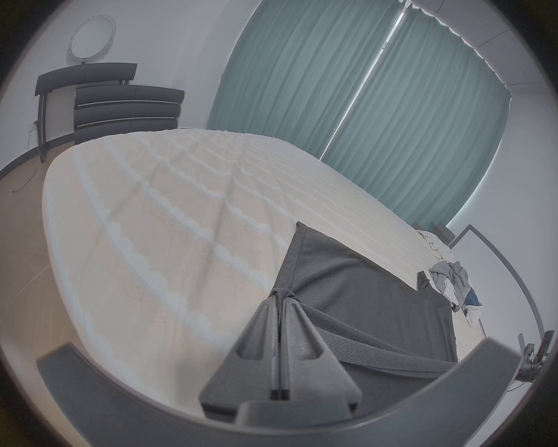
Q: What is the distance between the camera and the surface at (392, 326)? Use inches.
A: around 7.1 inches
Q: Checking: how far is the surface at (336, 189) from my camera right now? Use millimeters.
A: around 655 millimeters
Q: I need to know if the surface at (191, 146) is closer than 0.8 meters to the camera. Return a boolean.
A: true
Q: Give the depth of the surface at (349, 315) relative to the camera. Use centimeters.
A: around 17.3 centimeters
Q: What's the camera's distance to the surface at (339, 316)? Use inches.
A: around 6.6 inches
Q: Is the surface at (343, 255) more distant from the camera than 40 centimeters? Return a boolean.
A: false
